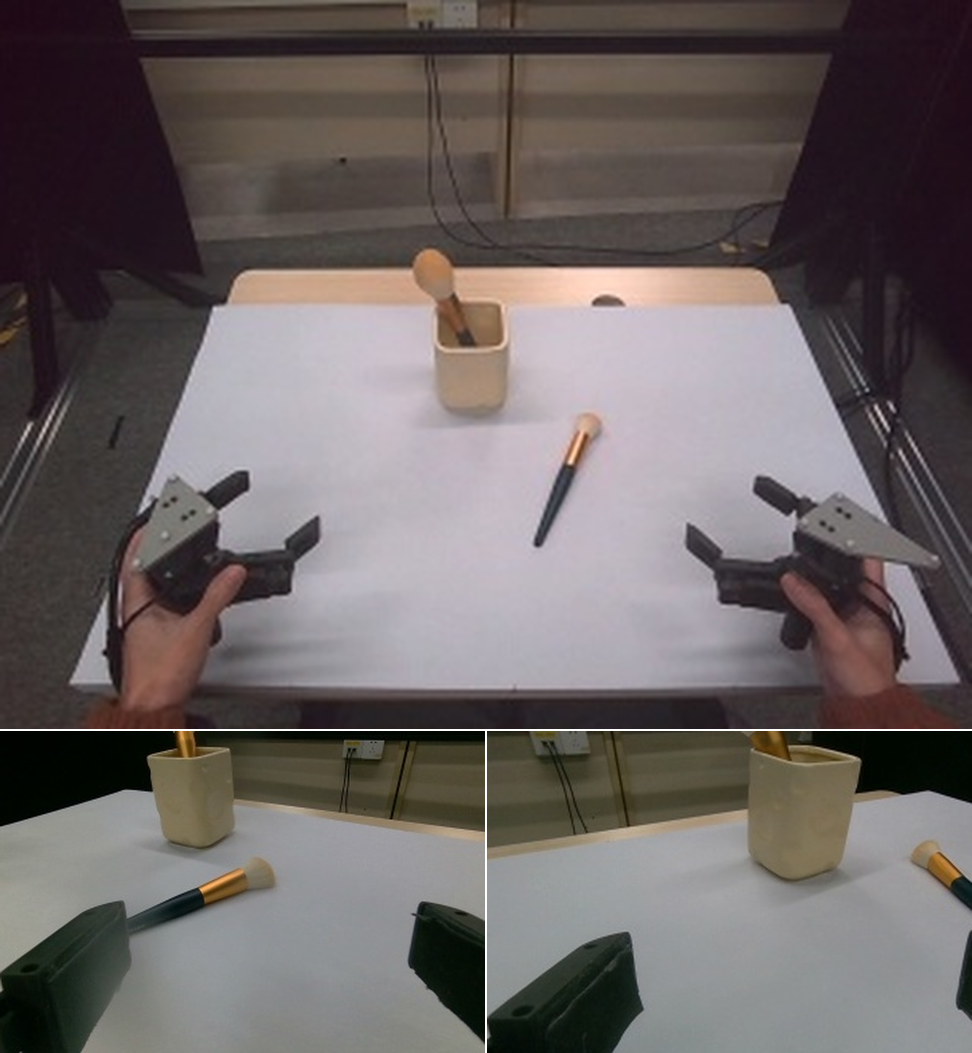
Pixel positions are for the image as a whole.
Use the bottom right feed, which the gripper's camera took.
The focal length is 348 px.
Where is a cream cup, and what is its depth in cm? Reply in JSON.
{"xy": [802, 808], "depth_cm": 29.2}
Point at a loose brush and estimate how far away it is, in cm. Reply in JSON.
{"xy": [963, 887], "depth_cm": 32.1}
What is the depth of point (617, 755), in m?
1.30
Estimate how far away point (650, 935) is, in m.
0.26
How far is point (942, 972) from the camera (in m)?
0.24
